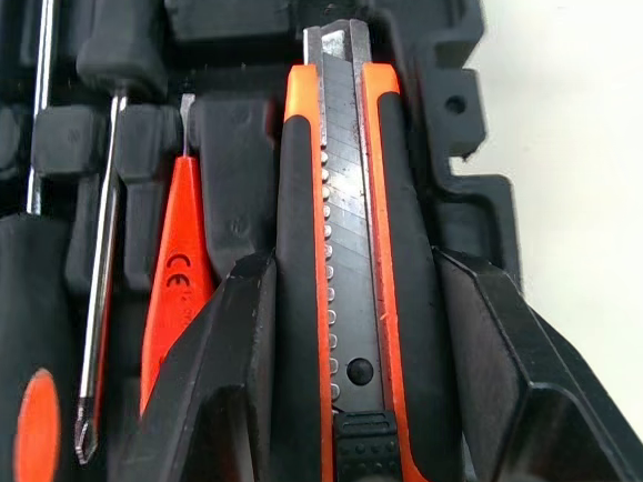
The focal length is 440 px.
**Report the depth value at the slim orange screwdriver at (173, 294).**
The depth is 10.1 cm.

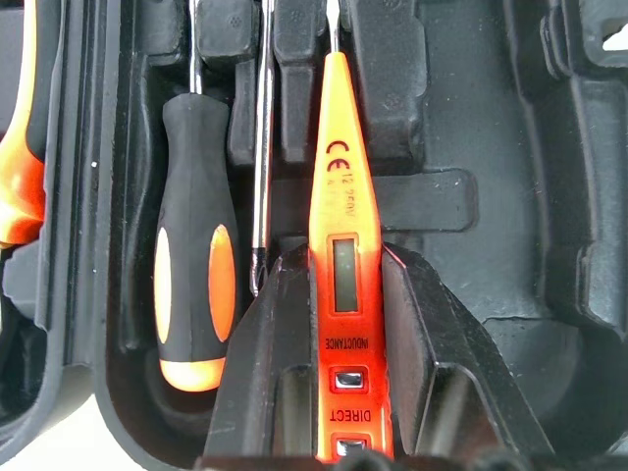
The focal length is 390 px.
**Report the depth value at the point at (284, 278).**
The depth is 8.1 cm.

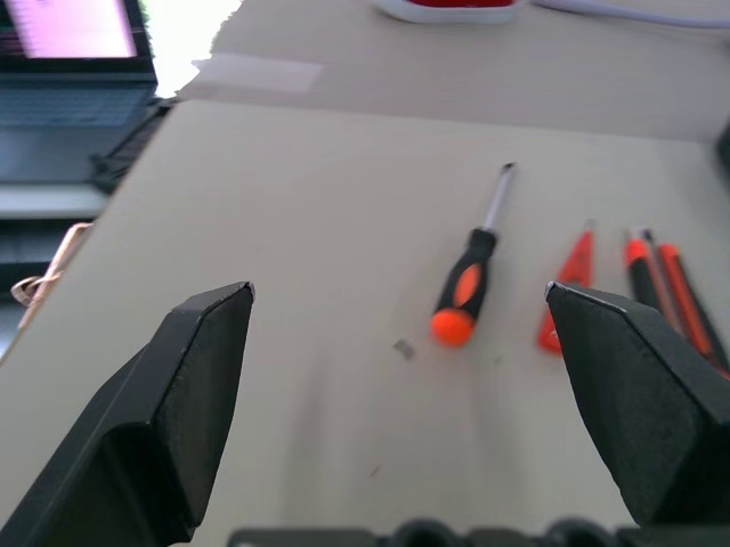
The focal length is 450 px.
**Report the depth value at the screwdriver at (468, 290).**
The depth is 23.5 cm.

